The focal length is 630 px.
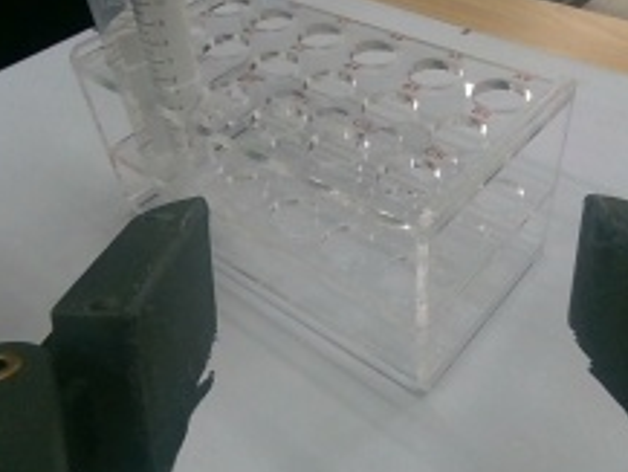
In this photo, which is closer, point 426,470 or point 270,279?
point 426,470

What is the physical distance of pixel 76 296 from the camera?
0.246 ft

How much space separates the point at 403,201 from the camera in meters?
0.16

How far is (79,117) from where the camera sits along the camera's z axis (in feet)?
1.10

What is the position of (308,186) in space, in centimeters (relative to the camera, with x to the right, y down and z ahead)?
(-0.1, -1.3, 17.1)

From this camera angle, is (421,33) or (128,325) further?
(421,33)

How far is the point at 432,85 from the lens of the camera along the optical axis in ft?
0.64

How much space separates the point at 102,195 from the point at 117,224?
0.92 inches

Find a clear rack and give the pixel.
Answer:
[374,192]

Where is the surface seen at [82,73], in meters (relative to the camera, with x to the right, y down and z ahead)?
(-0.081, -0.057, 0.227)

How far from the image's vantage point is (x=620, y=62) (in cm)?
36.2

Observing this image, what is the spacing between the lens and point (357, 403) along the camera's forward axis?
19.6 cm

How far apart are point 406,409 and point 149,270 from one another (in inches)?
5.23

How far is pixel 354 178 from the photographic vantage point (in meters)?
0.17

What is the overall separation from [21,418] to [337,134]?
0.438 feet

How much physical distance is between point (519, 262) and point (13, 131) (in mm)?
261

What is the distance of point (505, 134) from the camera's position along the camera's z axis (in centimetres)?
17.2

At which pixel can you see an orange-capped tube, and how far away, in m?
(131, 18), 0.207 m

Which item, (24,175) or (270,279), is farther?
(24,175)
